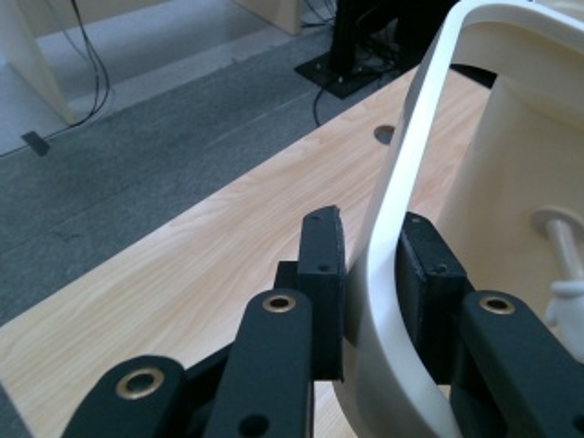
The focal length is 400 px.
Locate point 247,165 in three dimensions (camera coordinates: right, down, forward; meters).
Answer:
(-0.160, -0.198, 1.485)

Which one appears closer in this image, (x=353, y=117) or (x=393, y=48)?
(x=353, y=117)

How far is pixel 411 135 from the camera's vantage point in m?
0.101

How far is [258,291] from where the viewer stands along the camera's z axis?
1.447 feet

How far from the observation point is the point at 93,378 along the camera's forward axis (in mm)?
383

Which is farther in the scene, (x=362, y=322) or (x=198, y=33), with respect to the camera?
(x=198, y=33)

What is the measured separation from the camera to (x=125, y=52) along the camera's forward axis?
191.8cm

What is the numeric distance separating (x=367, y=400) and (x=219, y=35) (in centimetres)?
222.8

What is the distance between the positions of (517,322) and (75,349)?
430mm

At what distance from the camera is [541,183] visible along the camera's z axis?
0.228m

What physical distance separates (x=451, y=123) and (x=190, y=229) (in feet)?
1.471

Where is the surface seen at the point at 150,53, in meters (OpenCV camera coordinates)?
(-0.656, -0.773, 1.916)

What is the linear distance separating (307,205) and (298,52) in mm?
1683

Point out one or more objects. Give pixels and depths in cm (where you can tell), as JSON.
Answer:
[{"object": "bin", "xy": [581, 183], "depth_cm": 21.5}, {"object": "ring", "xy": [398, 227]}]

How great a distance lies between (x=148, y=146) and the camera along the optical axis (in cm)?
153.4

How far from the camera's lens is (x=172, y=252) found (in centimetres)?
46.9

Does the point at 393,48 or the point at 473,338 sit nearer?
the point at 473,338

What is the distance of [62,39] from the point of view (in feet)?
6.350
